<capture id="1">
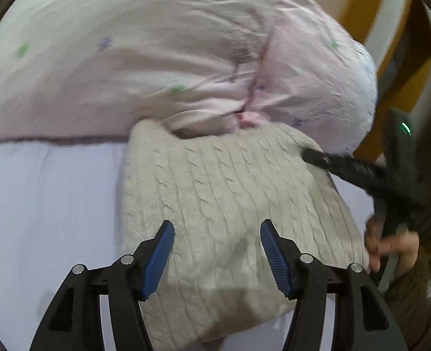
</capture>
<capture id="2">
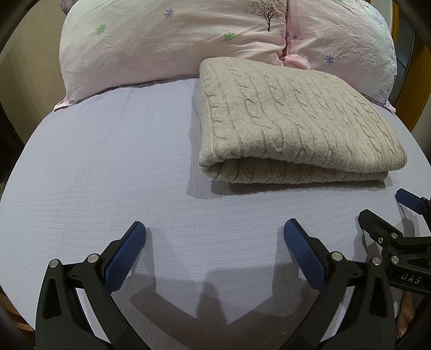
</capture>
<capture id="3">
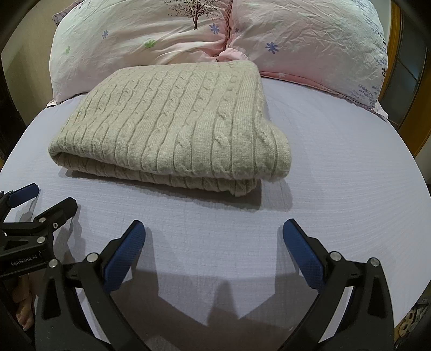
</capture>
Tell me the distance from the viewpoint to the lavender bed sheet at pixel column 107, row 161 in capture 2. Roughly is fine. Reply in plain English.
Around 15 cm.
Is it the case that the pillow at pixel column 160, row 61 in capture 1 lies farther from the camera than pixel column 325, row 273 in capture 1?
yes
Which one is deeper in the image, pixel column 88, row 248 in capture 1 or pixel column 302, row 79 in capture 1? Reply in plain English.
I think pixel column 302, row 79 in capture 1.
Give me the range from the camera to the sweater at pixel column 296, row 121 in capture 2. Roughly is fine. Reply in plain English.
Maybe 11 cm.
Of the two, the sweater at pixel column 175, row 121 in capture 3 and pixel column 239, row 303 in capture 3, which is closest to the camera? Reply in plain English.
That would be pixel column 239, row 303 in capture 3.
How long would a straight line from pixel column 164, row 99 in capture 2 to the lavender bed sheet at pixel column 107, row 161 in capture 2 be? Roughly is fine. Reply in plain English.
Straight line: 13 cm.
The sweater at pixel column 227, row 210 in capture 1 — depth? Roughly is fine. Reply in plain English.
Maybe 16 cm.
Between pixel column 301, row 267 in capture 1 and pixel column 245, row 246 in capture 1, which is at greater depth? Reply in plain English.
Pixel column 245, row 246 in capture 1 is deeper.
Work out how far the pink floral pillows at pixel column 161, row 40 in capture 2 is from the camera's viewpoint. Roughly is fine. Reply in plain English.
The pink floral pillows at pixel column 161, row 40 in capture 2 sits about 21 cm away.
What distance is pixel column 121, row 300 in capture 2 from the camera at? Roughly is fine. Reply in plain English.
8 cm.
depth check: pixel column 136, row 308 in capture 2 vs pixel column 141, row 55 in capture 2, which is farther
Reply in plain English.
Pixel column 141, row 55 in capture 2 sits farther back.
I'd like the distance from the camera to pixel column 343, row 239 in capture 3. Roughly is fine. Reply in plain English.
Roughly 11 cm.
